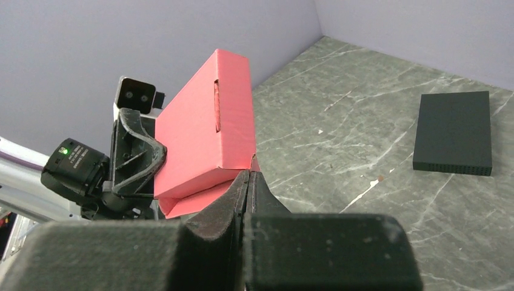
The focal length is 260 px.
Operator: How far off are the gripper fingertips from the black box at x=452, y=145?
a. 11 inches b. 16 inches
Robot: b. 16 inches
